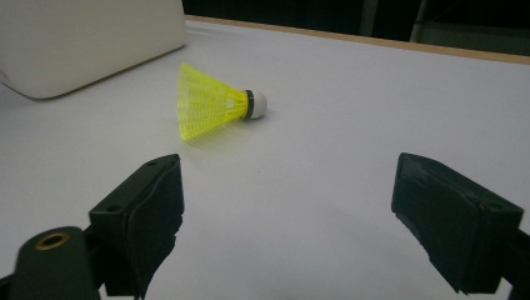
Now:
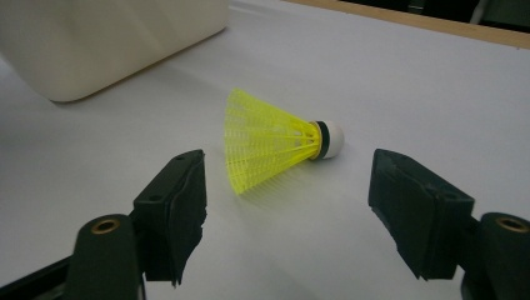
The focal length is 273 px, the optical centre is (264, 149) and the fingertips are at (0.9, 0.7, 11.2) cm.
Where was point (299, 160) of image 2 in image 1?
[231, 117]
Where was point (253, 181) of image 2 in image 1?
[196, 132]
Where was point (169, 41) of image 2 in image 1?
[136, 51]
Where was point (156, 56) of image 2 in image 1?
[126, 63]
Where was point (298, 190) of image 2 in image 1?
[232, 138]
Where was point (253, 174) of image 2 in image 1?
[196, 127]
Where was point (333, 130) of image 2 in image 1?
[257, 96]
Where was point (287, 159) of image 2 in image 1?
[222, 114]
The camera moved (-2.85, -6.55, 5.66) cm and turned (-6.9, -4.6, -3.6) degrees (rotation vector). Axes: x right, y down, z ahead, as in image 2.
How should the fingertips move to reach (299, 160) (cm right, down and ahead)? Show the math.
In image 1: (231, 117)
Lens distortion: small
With the camera's turn undone = (231, 117) rotated by (6.9, 4.6, 3.6) degrees = (256, 82)
Parallax in y = 82 - 160 = -78 px
Pixels from centre = 82 - 149 = -67 px
Depth = (focal length · move down - pixels from centre · move ahead) / parallax = (273 · (-6.55) - (-67) · 5.66) / (-78) = (-1788.15 - (-379.22)) / (-78) = -1408.93 / (-78) = 18.1 cm
Right of the camera = (x - centre x) · depth / focal length = (299 - 264) · 18.1 / 273 = 2.3 cm
Down from the camera = (y - centre y) · depth / focal length = (160 - 149) · 18.1 / 273 = 0.7 cm
From the fingertips = (right, down, depth) - fingertips = (2.3, 0.7, 18.1) - (0.9, 0.7, 11.2) = (1.4, 0.0, 6.9) cm
If I closed now, would that point be between the fingertips? no
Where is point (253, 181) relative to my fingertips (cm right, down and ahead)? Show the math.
In image 1: (196, 132)
Lens distortion: small
With the camera's turn undone = (196, 132) rotated by (6.9, 4.6, 3.6) degrees = (220, 96)
Parallax in y = 96 - 181 = -85 px
Pixels from centre = 96 - 149 = -53 px
Depth = (focal length · move down - pixels from centre · move ahead) / parallax = (273 · (-6.55) - (-53) · 5.66) / (-85) = (-1788.15 - (-299.98)) / (-85) = -1488.17 / (-85) = 17.5 cm
Right of the camera = (x - centre x) · depth / focal length = (253 - 264) · 17.5 / 273 = -0.7 cm
Down from the camera = (y - centre y) · depth / focal length = (181 - 149) · 17.5 / 273 = 2.1 cm
From the fingertips = (right, down, depth) - fingertips = (-0.7, 2.1, 17.5) - (0.9, 0.7, 11.2) = (-1.6, 1.4, 6.3) cm
If I closed now, would that point be between the fingertips? no
